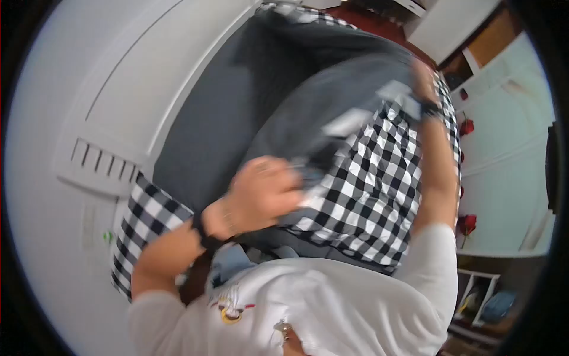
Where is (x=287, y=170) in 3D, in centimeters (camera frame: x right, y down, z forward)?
(0.5, 0.3, 22.8)

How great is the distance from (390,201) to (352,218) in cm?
24.1

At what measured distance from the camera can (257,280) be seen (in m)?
0.250

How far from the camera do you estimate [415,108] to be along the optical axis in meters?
0.256

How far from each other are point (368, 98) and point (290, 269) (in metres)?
0.317

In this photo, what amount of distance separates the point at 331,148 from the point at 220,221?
19.0 centimetres

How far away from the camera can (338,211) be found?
30.66 inches

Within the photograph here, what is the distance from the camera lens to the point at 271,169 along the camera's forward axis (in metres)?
0.224

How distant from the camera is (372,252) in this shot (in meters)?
0.791

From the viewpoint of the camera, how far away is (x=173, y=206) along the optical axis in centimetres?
61.9

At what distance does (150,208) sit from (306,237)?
2.254 ft

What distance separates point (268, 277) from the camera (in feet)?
0.853

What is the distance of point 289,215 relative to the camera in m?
0.257

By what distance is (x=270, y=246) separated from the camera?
793 millimetres

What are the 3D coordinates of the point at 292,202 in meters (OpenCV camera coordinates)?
(0.011, 0.042, 0.224)

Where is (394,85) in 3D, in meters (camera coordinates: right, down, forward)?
(0.204, -0.152, 0.263)

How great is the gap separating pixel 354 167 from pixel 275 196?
2.420 ft
